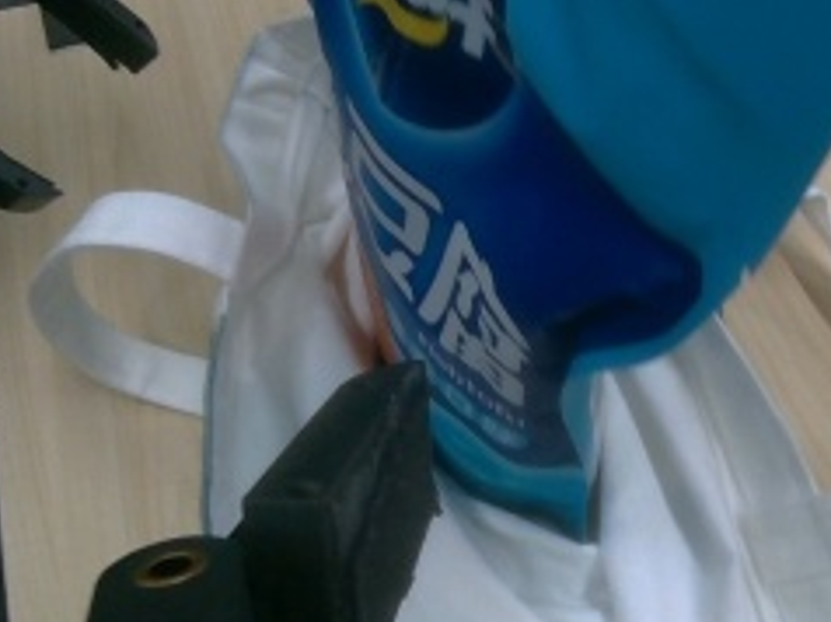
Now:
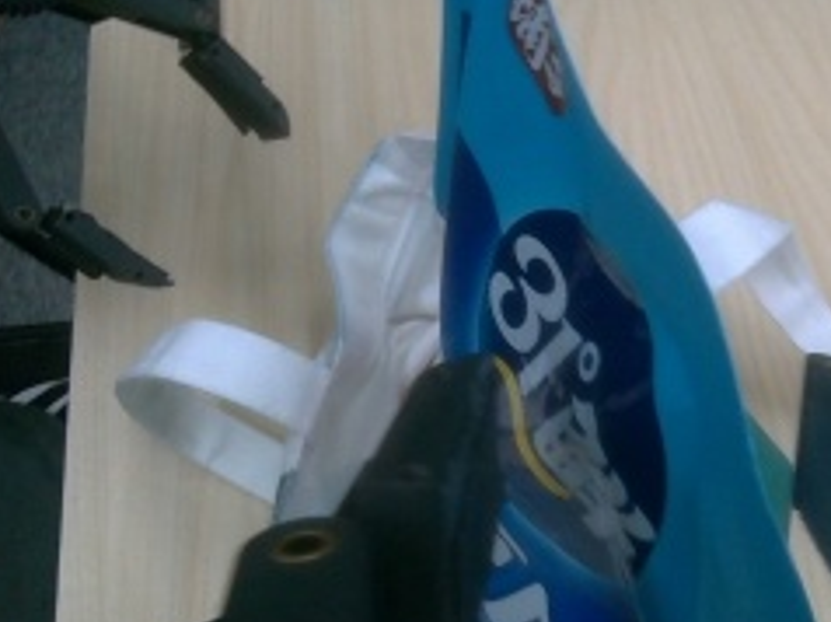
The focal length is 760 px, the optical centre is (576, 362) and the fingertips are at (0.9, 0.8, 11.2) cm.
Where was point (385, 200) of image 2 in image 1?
[272, 97]
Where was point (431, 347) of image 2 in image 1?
[344, 227]
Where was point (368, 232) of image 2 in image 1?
[260, 128]
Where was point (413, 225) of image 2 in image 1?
[304, 123]
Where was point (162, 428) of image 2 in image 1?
[90, 359]
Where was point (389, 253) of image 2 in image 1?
[285, 149]
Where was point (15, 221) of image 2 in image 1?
out of view
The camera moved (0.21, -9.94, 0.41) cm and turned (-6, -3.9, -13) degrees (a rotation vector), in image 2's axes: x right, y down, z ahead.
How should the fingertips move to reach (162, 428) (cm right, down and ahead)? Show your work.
Same point in image 1: (90, 359)
Lens distortion: small
Without the rotation = (90, 359) rotated by (6, 3.9, 13) degrees = (175, 180)
Shift in y = 180 - 428 = -248 px
Pixels from centre = 180 - 362 = -182 px
Depth = (focal length · move down - pixels from centre · move ahead) / shift = (760 · (-9.94) - (-182) · 0.41) / (-248) = (-7554.4 - (-74.62)) / (-248) = -7479.78 / (-248) = 30.2 cm
Right of the camera ≈ -16.6 cm
Down from the camera ≈ 2.6 cm
From the fingertips = (right, down, depth) - fingertips = (-16.6, 2.6, 30.2) - (0.9, 0.8, 11.2) = (-17.5, 1.8, 19.0) cm
Would closing now pinch that exact spot? no
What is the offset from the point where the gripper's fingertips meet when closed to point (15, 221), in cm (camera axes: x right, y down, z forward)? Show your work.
Same point in image 1: out of view, so can't triangulate
Depth ≈ 23.3 cm
Right of the camera ≈ -17.4 cm
Down from the camera ≈ -4.4 cm
From the fingertips = (right, down, depth) - fingertips = (-17.4, -4.4, 23.3) - (0.9, 0.8, 11.2) = (-18.3, -5.2, 12.1) cm
Would closing now pinch that exact spot? no
